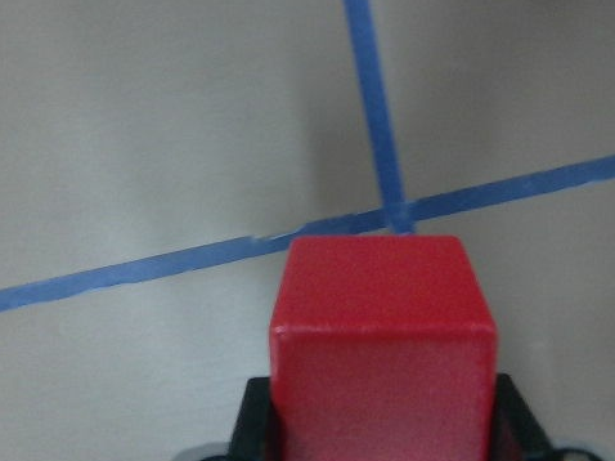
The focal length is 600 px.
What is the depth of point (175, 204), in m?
0.252
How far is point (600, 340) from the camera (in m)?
0.266
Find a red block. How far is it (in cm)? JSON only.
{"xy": [382, 327], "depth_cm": 12.8}
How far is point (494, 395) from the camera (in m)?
0.142
